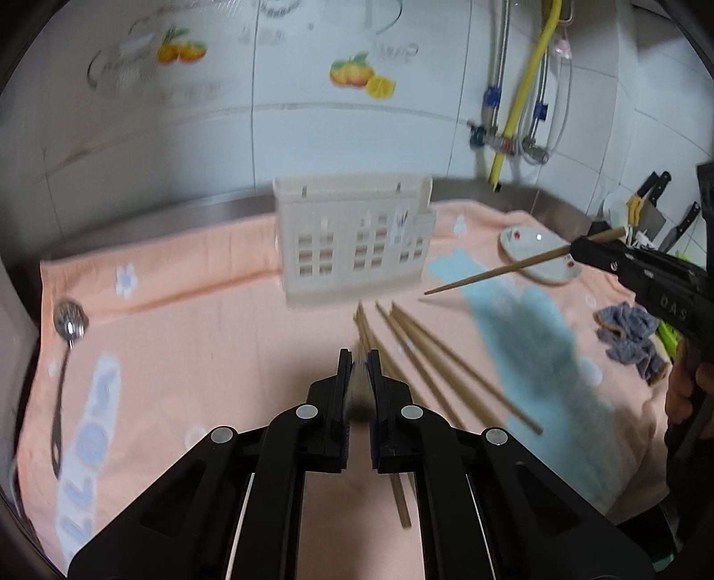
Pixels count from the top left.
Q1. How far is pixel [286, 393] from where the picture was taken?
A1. About 23.5 cm

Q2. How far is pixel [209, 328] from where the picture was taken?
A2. About 28.2 cm

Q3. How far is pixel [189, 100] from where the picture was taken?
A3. About 22.3 cm

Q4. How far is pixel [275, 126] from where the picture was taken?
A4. About 29.6 cm

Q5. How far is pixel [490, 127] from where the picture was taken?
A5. About 37.8 cm

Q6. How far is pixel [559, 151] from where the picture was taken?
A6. About 47.1 cm

